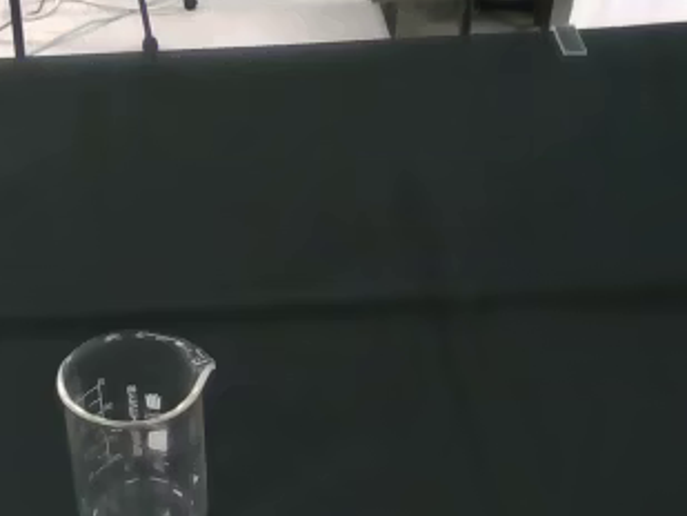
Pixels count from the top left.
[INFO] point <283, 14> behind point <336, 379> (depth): 2.041 m.
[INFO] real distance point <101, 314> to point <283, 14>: 2.070 m.
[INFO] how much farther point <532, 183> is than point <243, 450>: 0.215 m.
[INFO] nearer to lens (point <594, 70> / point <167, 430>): Point <167, 430>.
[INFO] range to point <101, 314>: 0.797 m.
